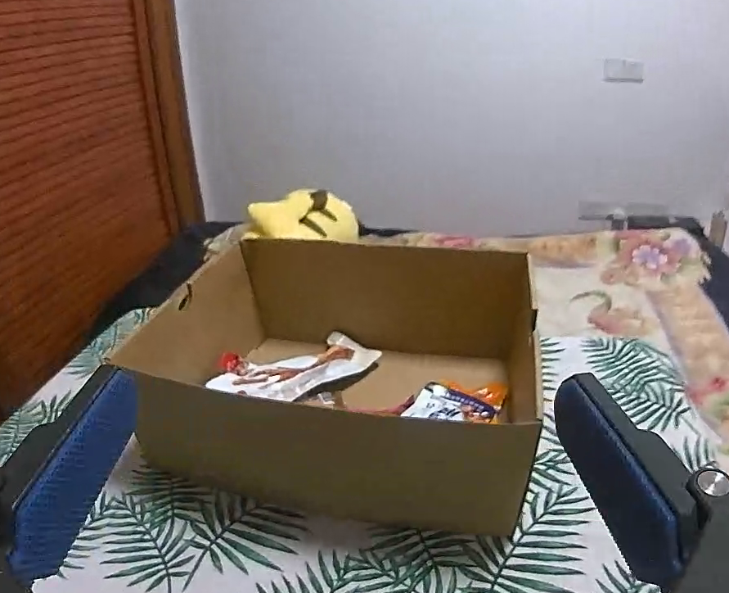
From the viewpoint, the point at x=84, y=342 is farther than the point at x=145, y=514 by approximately 58.4 cm.
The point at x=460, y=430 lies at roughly 28.5 cm from the camera.
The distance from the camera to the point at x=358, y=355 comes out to 53.5 cm.
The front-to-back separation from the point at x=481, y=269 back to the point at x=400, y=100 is 153.4 cm.
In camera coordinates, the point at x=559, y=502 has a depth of 35.7 cm.
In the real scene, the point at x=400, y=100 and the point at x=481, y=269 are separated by 173.1 cm, point to point.
